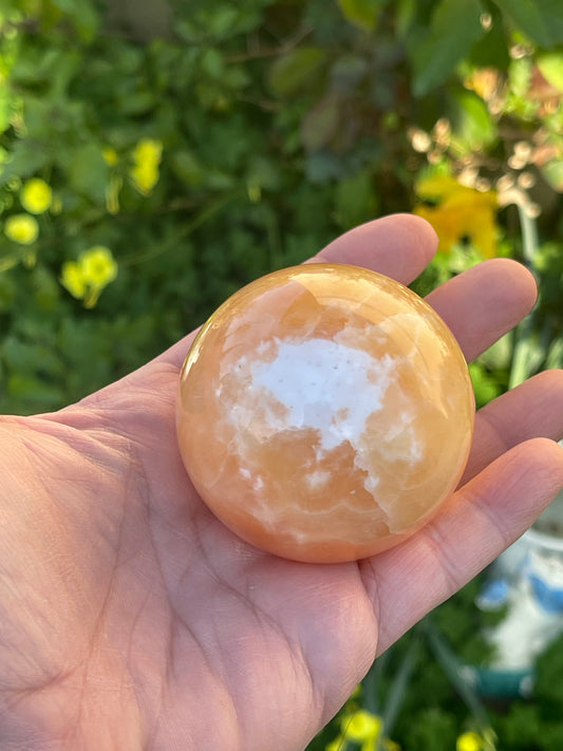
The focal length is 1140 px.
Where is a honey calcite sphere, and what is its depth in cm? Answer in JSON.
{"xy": [325, 413], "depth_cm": 24.1}
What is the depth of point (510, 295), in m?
0.296
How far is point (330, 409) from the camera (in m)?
0.241
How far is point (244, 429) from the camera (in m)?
0.245
